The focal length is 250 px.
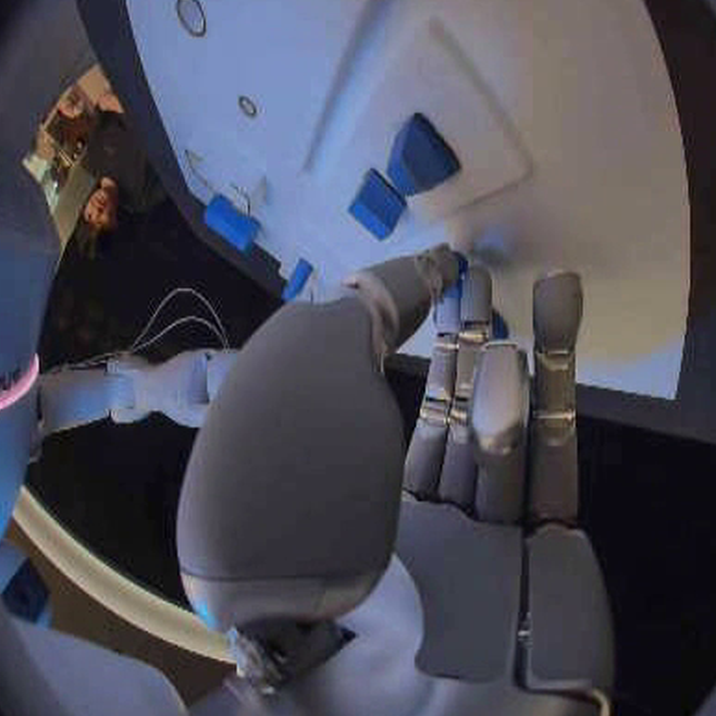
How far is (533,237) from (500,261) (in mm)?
25

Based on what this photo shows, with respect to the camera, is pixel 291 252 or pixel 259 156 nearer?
pixel 259 156

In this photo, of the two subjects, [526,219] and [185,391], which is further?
[185,391]

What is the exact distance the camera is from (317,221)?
179 mm

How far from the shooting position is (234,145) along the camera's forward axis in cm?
14.3

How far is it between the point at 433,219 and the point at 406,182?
43mm

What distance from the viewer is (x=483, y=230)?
101 mm

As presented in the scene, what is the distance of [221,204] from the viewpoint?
0.231 meters

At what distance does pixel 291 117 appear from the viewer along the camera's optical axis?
10.0 cm

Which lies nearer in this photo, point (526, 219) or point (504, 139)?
point (504, 139)

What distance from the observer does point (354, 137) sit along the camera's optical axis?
93mm

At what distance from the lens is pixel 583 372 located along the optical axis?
13.5cm

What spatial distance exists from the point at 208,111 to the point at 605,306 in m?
0.248

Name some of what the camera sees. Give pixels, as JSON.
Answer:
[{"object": "board", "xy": [554, 78]}]

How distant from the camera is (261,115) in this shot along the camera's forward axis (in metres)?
0.106

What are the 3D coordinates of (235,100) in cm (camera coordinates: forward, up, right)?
(10.3, 11.0, -7.0)

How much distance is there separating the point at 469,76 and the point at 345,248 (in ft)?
0.480

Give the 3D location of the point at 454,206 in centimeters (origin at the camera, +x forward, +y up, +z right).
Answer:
(9.4, 5.1, 3.9)
